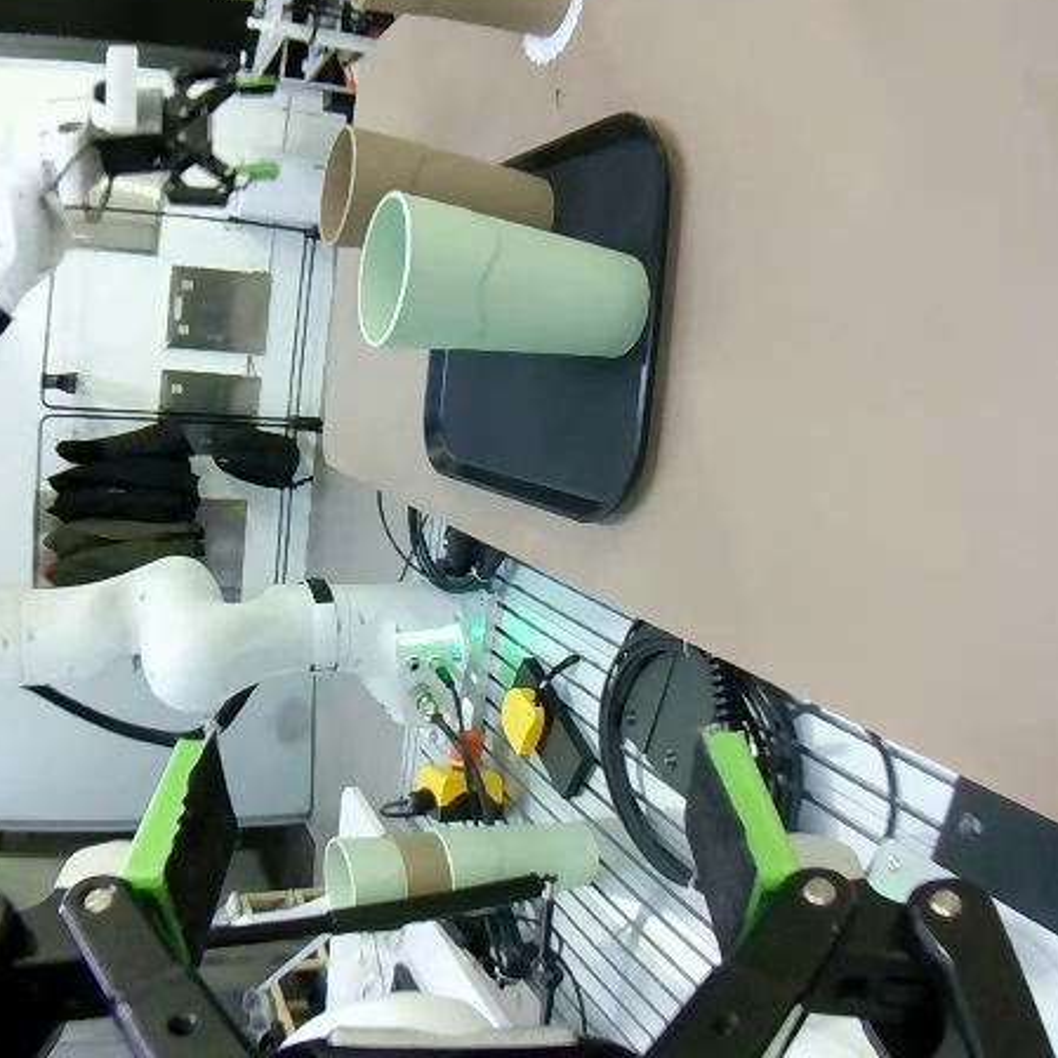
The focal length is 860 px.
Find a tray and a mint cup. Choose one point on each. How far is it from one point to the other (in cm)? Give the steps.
Tray: at (545, 432), depth ≈ 61.0 cm
Mint cup: at (458, 279), depth ≈ 43.5 cm
Gap across the image ≈ 9.3 cm
Depth gap = 61.0 - 43.5 = 17.5 cm
Straight-line distance = sqrt(gap across the image^2 + depth gap^2) = sqrt(9.3^2 + 17.5^2) = 19.8 cm
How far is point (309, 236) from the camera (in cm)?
434.8
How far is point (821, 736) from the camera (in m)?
0.534
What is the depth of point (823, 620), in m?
0.363
